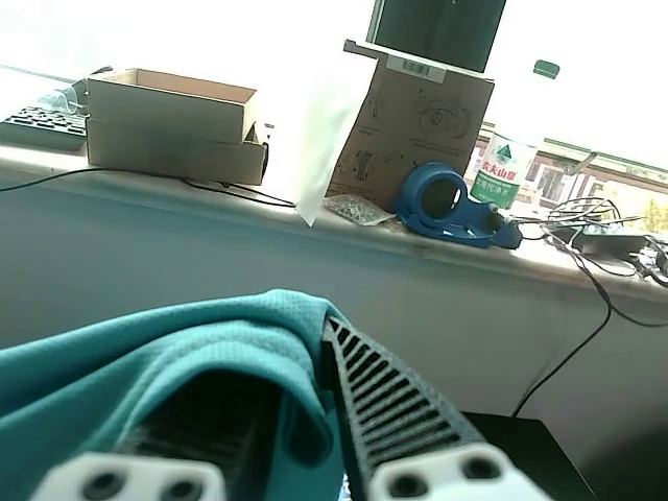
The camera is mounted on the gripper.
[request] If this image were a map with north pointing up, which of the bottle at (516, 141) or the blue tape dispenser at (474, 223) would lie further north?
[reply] the bottle
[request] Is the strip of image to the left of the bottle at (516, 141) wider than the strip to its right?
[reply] yes
